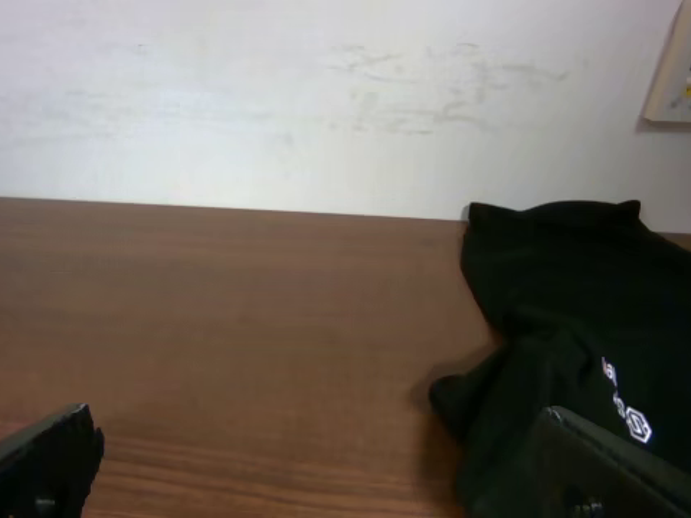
1. I want to know how far pixel (172, 146) is from pixel (222, 373).
a) 0.514 metres
b) 0.362 metres
b) 0.362 metres
2. How far is pixel (30, 102) from where the picture was taken?
a) 0.566 metres
b) 0.388 metres
c) 0.827 metres
d) 1.208 metres
a) 0.566 metres
3. I want to know how far pixel (222, 373) is from the camera.
a) 0.202 metres
b) 0.351 metres
b) 0.351 metres
4. Estimate depth: pixel (539, 406).
a) 0.248 metres
b) 0.124 metres
c) 0.175 metres
a) 0.248 metres
5. Is pixel (172, 146) out past 0.8 metres from the camera?
a) Yes
b) No
b) No
